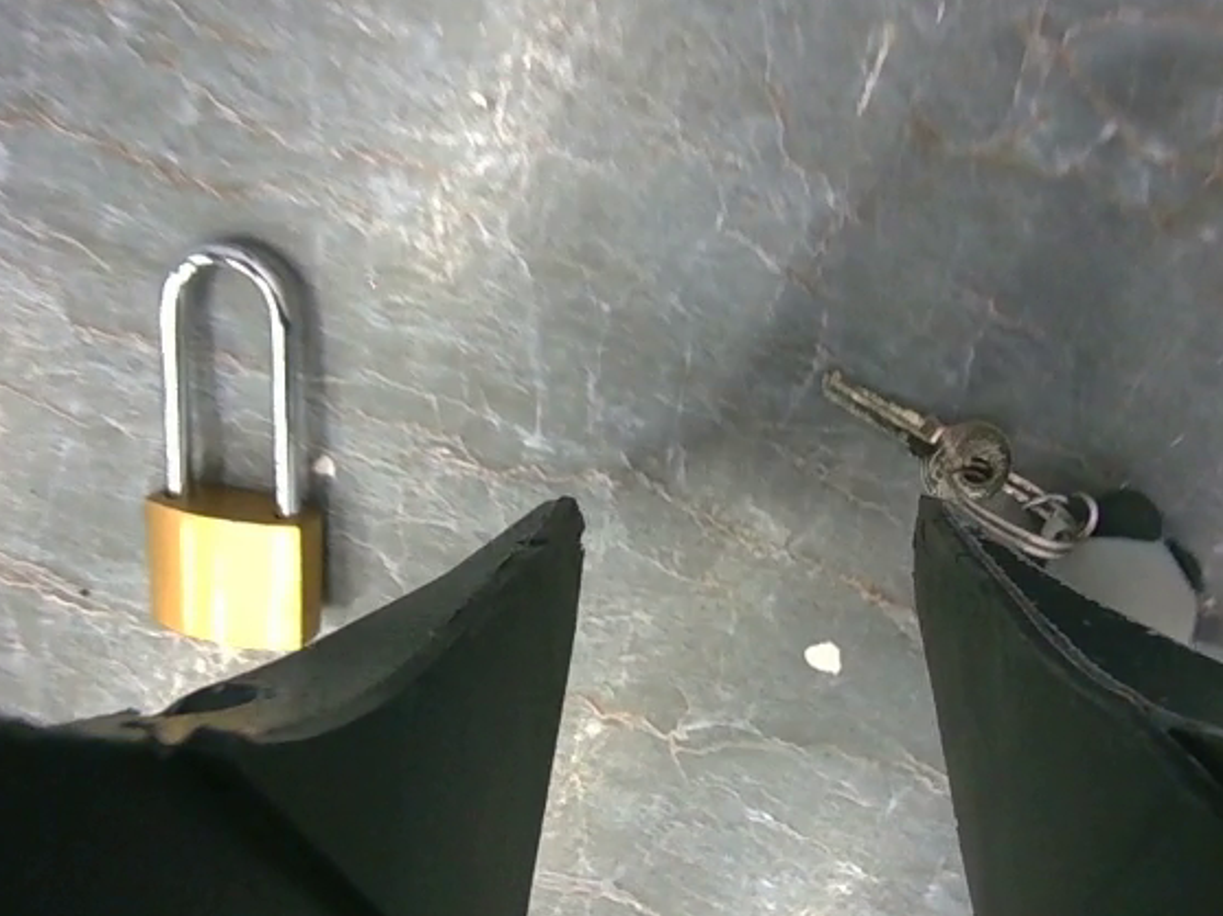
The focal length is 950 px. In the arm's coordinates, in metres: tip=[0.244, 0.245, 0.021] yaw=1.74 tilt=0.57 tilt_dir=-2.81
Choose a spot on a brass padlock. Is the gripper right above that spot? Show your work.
Brass padlock: at (233, 537)
Spot straight below the gripper: (756, 481)
Error right in the image ~ -0.091 m
Error up in the image ~ -0.010 m
Image right, in the arm's axes = (cos(yaw), sin(yaw)) = (cos(1.74), sin(1.74)) = (-0.168, 0.986)
Image up, in the arm's axes = (-sin(yaw), cos(yaw)) = (-0.986, -0.168)
Move = error right * image right + error up * image up = -0.091 * (-0.168, 0.986) + (-0.010) * (-0.986, -0.168) = (0.025, -0.088) m
Goal = tip + move = (0.244, 0.245) + (0.025, -0.088) = (0.269, 0.157) m
Distance to move = sqrt(0.025**2 + (-0.088)**2) = 0.091 m
Lined up (within 0.02 m)? 0.091 >= 0.02, so no
